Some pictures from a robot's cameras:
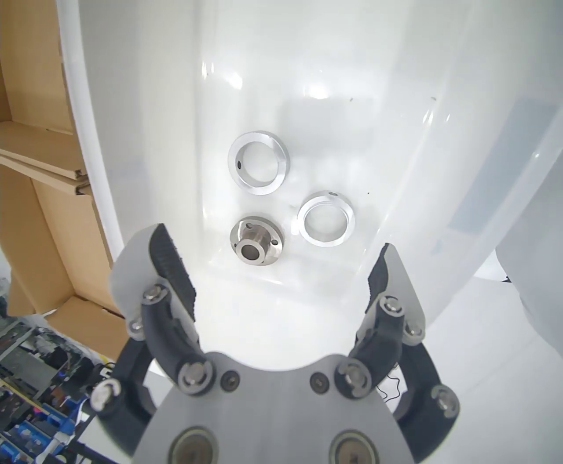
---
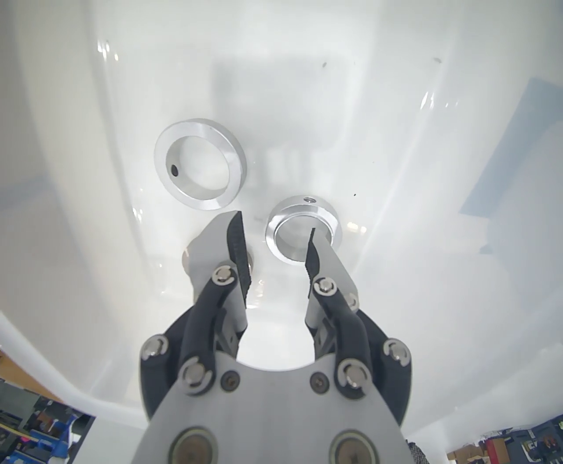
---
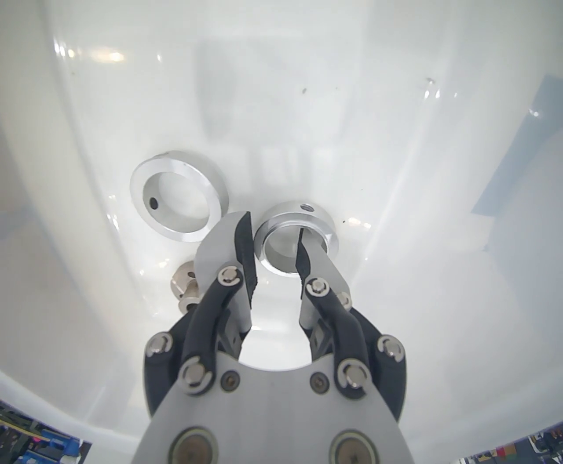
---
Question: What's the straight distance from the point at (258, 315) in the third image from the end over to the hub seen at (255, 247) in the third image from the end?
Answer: 13.0 cm.

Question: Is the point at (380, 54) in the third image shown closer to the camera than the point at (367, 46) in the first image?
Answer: Yep.

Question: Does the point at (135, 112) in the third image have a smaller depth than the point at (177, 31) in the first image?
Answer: Yep.

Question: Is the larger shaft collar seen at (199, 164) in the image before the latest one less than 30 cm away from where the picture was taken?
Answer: Yep.

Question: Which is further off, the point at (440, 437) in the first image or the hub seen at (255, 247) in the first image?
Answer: The hub seen at (255, 247) in the first image.

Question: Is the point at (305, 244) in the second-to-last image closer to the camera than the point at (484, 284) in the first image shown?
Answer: Yep.

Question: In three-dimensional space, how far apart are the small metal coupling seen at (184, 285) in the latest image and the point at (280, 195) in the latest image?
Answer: 9.9 cm.

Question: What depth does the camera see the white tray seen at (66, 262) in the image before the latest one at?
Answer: 16.8 cm.

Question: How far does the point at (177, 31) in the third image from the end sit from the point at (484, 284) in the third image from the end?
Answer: 43.9 cm.

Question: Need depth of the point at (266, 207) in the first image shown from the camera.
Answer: 20.2 cm.

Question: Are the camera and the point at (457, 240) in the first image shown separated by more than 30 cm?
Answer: Nope.

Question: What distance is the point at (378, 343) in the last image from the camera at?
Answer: 7.2 cm.

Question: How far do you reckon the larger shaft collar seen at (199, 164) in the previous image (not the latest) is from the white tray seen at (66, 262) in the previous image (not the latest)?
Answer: 15.1 cm.

